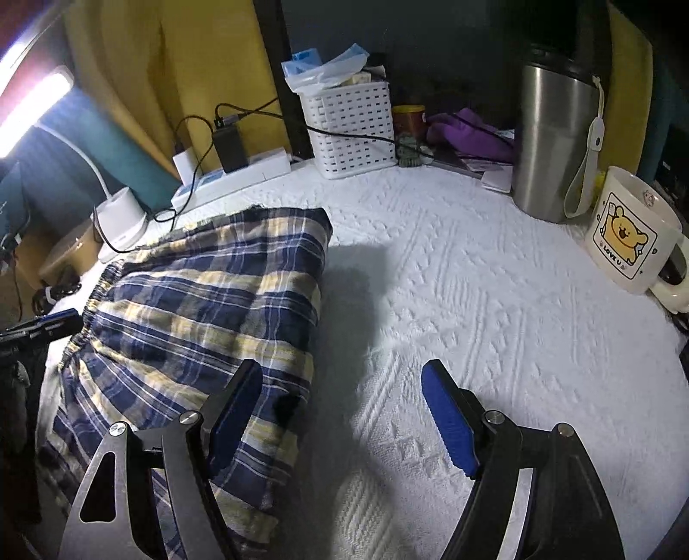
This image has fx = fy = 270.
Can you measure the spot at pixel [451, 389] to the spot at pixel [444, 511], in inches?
2.9
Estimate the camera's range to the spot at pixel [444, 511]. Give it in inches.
3.7
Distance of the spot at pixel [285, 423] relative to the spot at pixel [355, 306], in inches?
3.6
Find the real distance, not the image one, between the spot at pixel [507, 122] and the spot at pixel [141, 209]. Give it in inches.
26.1
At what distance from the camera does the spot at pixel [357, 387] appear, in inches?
5.6
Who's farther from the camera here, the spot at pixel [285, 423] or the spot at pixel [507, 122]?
spot at pixel [507, 122]
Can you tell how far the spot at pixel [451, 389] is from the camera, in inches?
3.5
